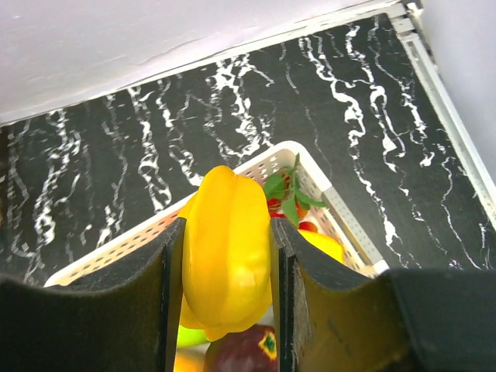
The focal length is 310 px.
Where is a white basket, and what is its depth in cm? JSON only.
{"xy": [341, 213], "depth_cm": 28.1}
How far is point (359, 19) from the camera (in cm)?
43.9
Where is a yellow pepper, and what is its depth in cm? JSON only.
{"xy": [229, 256], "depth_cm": 12.7}
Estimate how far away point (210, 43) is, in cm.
44.4
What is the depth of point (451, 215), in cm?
34.8
